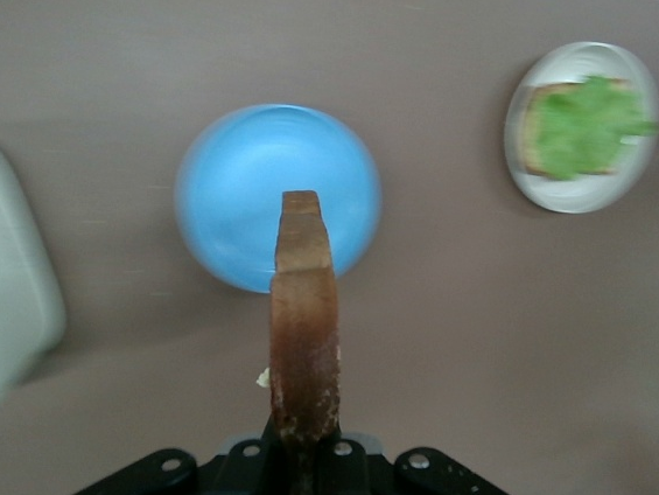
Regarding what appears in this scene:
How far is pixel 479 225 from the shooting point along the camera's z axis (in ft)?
1.836

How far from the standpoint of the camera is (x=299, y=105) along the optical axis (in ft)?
1.539

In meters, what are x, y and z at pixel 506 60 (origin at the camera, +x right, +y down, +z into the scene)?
(0.204, -0.215, 0.511)

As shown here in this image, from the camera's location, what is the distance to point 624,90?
53.2 centimetres

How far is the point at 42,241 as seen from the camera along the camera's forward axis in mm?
451

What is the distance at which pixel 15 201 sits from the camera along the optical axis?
42.6 centimetres

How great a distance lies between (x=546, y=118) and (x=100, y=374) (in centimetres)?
57.6

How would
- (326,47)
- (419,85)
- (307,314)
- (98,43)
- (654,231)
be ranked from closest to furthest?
(307,314), (98,43), (326,47), (419,85), (654,231)

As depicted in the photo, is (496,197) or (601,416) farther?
(601,416)

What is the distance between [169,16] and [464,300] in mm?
463

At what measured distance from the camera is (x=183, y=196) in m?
0.454

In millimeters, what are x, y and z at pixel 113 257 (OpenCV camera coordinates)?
(-224, 10, 471)

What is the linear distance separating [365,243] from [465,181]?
5.62 inches

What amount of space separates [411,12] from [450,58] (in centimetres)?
6.7

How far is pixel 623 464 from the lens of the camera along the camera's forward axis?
735 mm

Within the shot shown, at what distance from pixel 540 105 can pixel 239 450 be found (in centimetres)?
51.3

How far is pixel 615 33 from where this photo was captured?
53.1 cm

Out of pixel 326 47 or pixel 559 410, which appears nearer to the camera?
pixel 326 47

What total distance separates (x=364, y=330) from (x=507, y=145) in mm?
281

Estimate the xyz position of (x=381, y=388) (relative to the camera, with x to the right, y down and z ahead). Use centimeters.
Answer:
(6.8, 18.3, 58.9)

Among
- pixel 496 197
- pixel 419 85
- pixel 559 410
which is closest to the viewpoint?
pixel 419 85

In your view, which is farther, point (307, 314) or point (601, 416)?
point (601, 416)

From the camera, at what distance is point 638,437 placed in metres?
0.727
